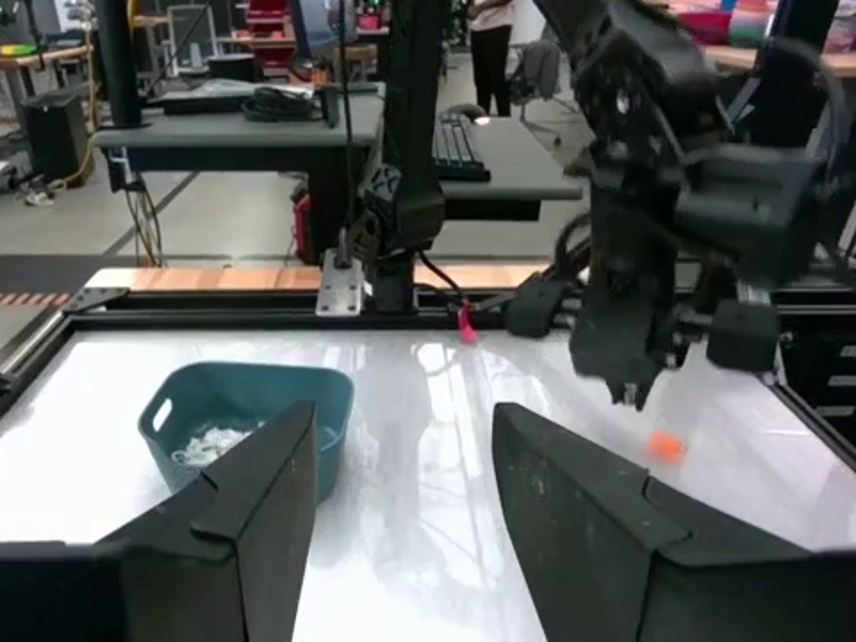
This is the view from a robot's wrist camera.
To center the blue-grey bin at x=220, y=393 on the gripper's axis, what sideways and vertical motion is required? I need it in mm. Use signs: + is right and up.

-125, -164

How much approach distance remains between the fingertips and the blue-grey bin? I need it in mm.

343

